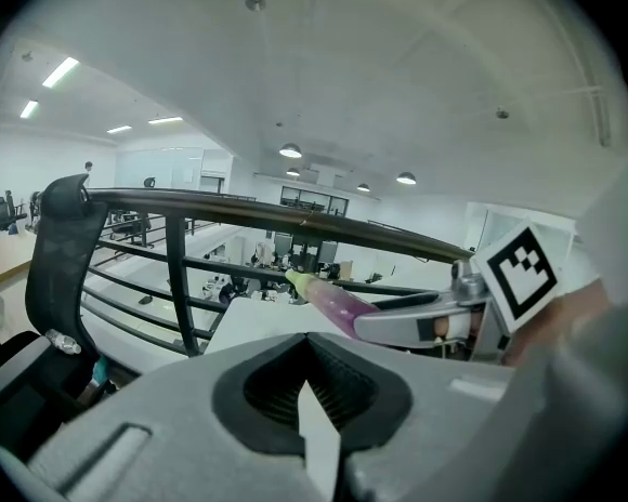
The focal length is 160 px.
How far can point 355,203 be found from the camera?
294.09 inches

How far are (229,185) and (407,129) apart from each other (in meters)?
5.314

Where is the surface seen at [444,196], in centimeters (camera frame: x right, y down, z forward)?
(442.3, -187.6, 461.4)

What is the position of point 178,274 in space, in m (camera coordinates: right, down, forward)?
(-0.506, 0.084, 0.496)

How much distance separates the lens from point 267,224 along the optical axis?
48.6 cm

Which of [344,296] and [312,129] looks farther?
[312,129]

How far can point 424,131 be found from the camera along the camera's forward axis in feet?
10.143

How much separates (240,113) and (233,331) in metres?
4.516

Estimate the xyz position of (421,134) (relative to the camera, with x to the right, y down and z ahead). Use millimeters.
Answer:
(2737, -2954, 3241)

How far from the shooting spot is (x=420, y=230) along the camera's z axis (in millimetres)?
5402

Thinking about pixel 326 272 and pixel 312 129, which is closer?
pixel 312 129

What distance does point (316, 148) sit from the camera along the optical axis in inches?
203.06

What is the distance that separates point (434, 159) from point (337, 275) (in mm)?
5884

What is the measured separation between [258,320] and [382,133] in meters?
5.137

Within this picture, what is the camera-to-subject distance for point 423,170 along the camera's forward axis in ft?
15.720

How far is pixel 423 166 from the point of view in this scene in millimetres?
4589

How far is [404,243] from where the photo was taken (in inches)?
21.67

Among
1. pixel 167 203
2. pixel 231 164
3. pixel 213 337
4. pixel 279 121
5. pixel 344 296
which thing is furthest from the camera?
pixel 231 164

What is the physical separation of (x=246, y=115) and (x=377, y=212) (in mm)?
6834

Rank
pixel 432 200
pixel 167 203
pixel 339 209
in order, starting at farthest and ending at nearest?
pixel 339 209 > pixel 432 200 > pixel 167 203

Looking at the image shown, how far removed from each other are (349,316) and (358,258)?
7.681 meters

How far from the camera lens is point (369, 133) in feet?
12.681

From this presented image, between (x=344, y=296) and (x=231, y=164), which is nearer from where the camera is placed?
(x=344, y=296)
